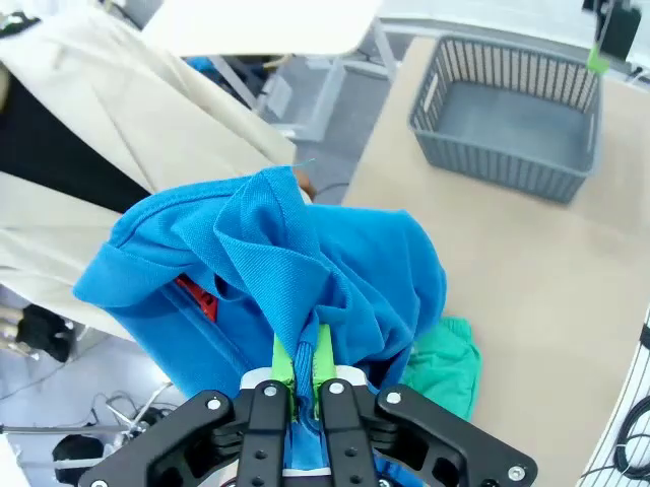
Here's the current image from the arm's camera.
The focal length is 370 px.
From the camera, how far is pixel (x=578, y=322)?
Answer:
I'd say 471 mm.
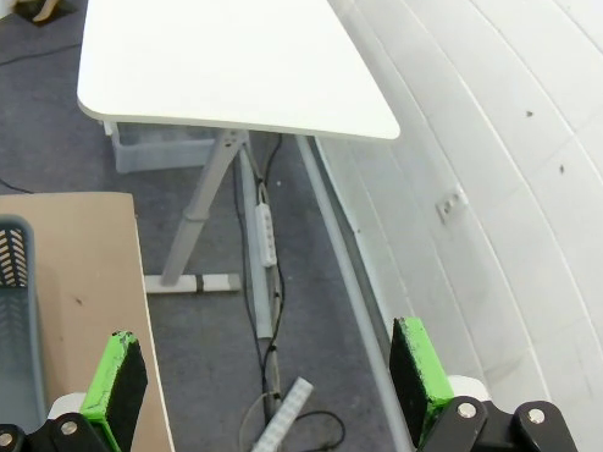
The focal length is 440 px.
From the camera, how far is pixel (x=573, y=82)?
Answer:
I'd say 884 mm.
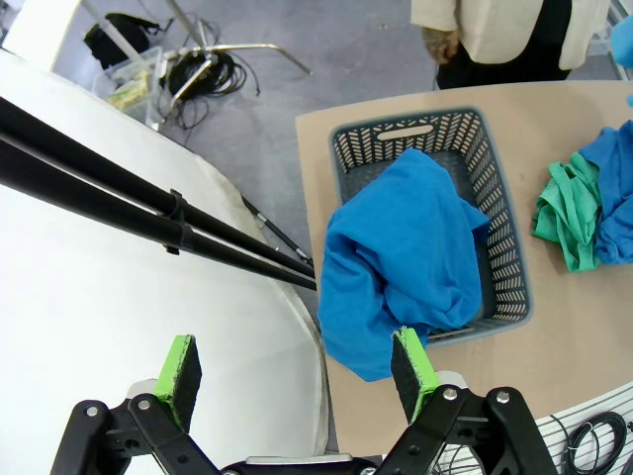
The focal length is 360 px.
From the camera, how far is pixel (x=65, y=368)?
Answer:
I'd say 350 mm.
